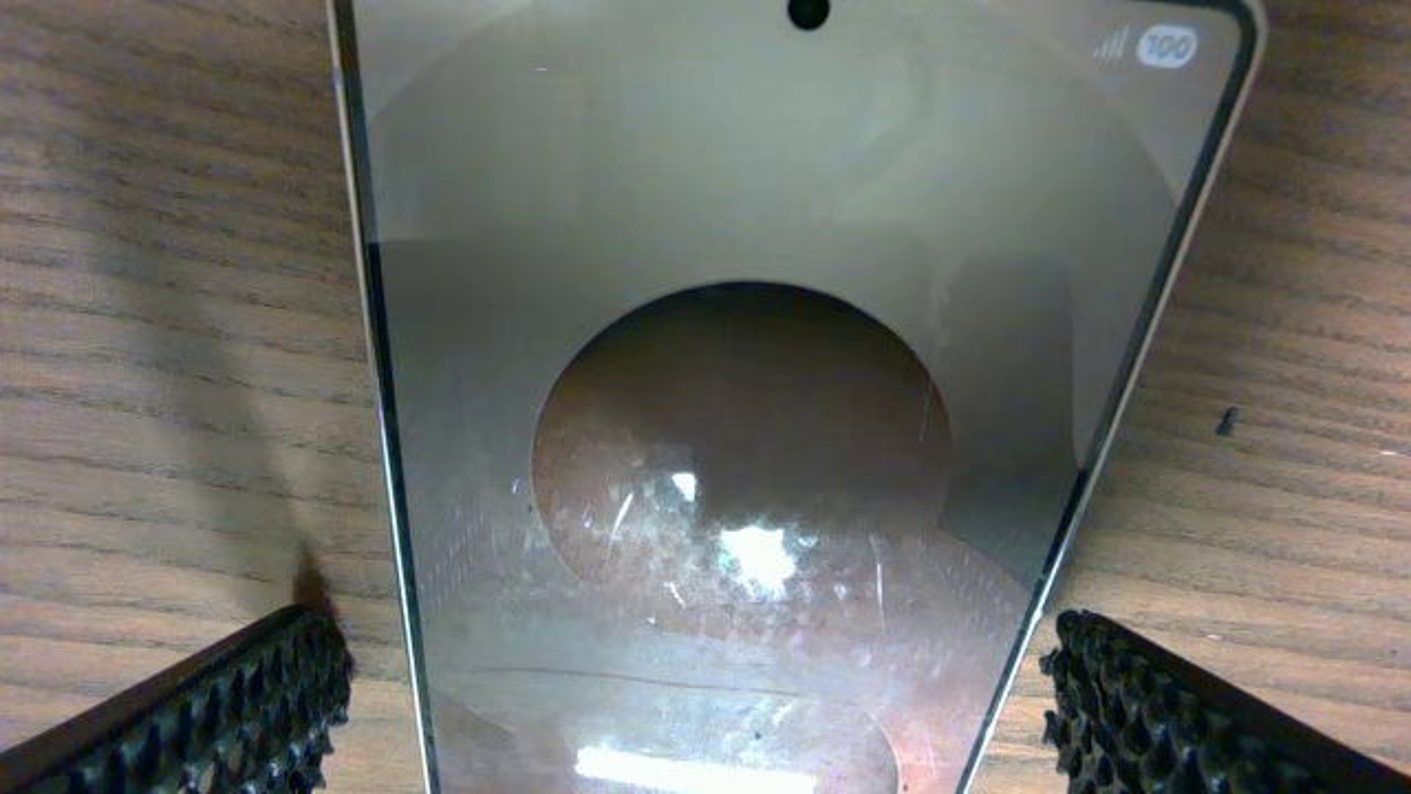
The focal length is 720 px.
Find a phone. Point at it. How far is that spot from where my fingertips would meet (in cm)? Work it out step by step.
Where the fingertips would meet: at (704, 651), depth ≈ 9.5 cm
Phone: at (777, 232), depth ≈ 7.2 cm
Ahead = object depth - fingertip depth = 7.2 - 9.5 = -2.3 cm
Right of the fingertips ≈ 0.8 cm
Down from the fingertips ≈ -5.0 cm
Straight-line distance = sqrt(ahead^2 + right^2 + down^2) = sqrt((-2.3)^2 + 0.8^2 + (-5.0)^2) = 5.6 cm
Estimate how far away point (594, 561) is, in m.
0.090
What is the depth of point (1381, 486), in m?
0.093
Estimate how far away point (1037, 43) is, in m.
0.065
